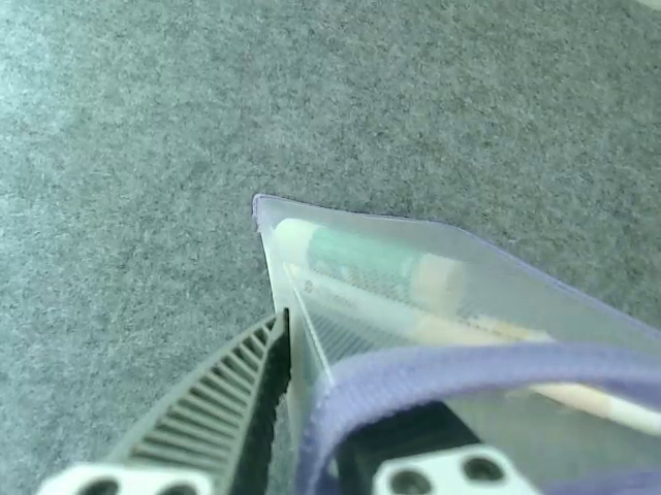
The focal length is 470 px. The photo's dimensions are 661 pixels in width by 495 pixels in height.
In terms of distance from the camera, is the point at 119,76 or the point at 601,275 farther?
the point at 601,275

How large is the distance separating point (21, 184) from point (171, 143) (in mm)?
82

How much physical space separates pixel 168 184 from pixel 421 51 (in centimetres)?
20.2

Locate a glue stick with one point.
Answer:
[372, 263]

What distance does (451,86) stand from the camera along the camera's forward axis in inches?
13.22

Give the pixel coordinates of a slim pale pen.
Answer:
[496,336]

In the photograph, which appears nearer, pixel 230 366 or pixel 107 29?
pixel 230 366

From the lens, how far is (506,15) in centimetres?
36.4

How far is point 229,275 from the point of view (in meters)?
0.268

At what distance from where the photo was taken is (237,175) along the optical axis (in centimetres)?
28.3

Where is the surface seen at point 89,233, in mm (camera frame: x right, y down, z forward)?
(-131, -8, 256)

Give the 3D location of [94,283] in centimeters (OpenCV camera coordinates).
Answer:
(-12.5, 1.9, 25.0)

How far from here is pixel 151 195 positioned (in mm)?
268

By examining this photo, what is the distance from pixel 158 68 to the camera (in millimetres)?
288

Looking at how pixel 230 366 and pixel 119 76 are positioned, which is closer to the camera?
pixel 230 366

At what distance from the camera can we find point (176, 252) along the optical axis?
0.866ft

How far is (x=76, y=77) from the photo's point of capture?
0.901 ft

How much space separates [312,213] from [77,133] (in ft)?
0.463

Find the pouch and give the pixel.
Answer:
(444,310)

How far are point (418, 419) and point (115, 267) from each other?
21.3cm
